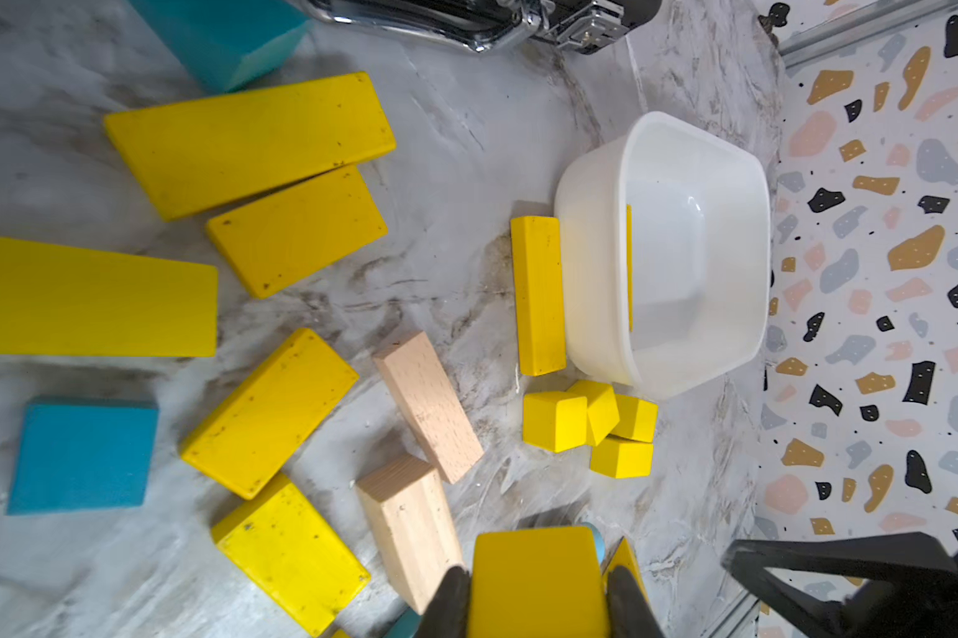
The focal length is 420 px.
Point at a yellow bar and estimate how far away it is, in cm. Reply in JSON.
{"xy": [537, 294], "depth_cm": 25.3}
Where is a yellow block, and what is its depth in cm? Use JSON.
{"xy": [535, 615], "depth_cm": 8.2}
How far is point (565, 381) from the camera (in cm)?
29.9
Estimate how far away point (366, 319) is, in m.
0.196
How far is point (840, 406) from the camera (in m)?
0.595
